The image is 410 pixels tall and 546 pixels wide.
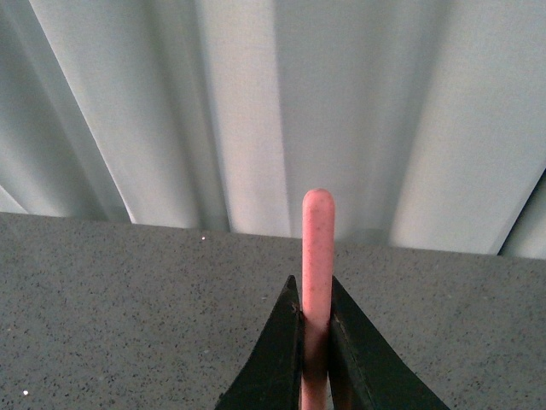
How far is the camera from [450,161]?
0.30m

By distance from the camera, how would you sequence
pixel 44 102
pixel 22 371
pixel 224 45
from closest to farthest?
pixel 224 45 < pixel 22 371 < pixel 44 102

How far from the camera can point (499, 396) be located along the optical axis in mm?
256

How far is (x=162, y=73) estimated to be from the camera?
30.8 cm

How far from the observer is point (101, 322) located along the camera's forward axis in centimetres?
32.1

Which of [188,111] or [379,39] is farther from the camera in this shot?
[188,111]

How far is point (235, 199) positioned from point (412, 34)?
0.764 ft

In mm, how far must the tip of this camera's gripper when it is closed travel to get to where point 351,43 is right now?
218

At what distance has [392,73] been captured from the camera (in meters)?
0.28

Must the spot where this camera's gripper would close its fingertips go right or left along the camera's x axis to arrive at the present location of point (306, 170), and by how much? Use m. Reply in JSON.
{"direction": "right", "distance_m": 0.024}

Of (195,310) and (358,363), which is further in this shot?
(195,310)

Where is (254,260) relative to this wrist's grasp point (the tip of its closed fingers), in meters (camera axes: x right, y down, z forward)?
(-0.028, 0.033, 0.270)

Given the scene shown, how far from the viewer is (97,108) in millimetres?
305

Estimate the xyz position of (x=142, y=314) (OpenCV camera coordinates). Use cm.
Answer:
(-12.6, 10.1, 32.5)

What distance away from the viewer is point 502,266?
1.134 feet

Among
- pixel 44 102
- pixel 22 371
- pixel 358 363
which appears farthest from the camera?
pixel 44 102

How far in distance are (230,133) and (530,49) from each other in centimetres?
23.5

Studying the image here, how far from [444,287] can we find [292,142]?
0.677ft

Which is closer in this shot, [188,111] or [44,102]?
[188,111]

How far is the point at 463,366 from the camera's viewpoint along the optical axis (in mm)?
274

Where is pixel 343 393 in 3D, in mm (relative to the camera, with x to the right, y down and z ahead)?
(13, 35, 65)

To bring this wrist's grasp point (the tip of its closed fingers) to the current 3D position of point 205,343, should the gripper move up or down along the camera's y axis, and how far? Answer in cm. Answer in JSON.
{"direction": "down", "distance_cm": 9.6}

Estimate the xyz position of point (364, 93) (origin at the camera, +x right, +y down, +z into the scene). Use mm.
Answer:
(77, -98, 288)

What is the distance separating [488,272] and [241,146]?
27.8 cm

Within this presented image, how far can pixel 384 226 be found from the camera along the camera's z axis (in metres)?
0.40

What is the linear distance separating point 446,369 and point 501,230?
155mm

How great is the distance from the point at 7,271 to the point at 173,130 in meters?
0.25
